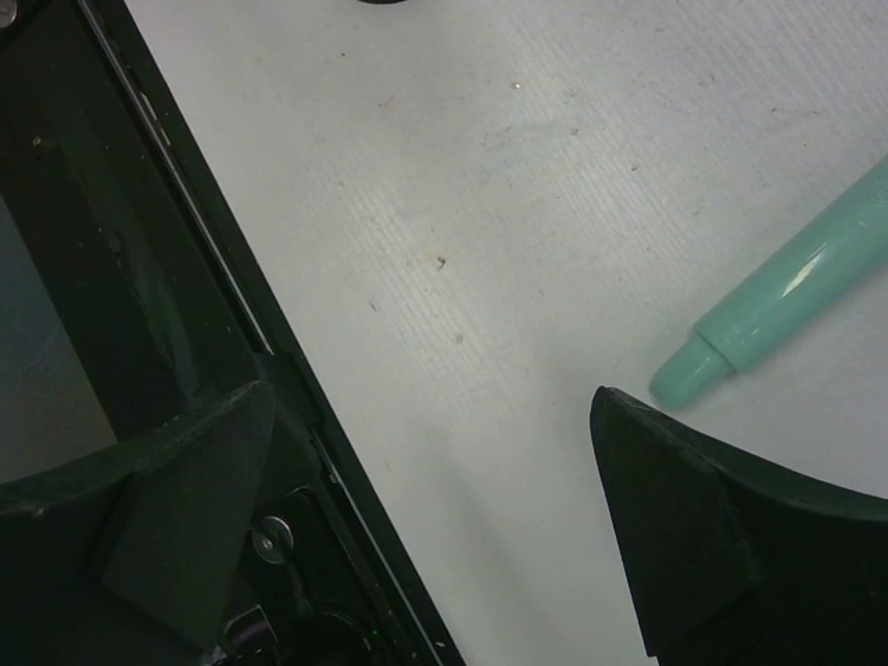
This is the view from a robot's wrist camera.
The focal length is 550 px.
Operator: Looking down the gripper's axis, how far ahead of the tips is the mint-green stick microphone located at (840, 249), in mm? Tell me briefly.
Robot: The mint-green stick microphone is 92 millimetres ahead.
Operator: In this picture, the mint-green stick microphone is left of the gripper or right? Tell me briefly.
Robot: My answer: right.
